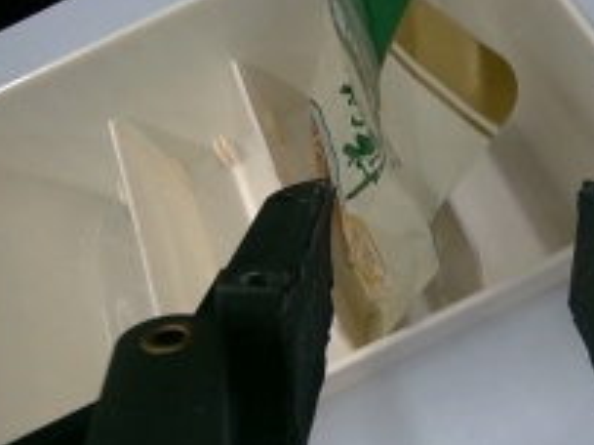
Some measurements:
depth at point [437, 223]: 0.276 meters
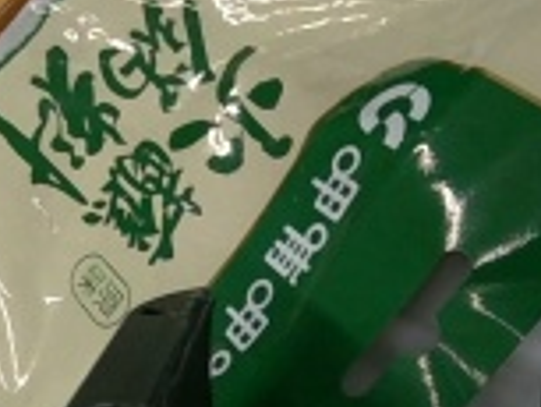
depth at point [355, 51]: 0.137 meters
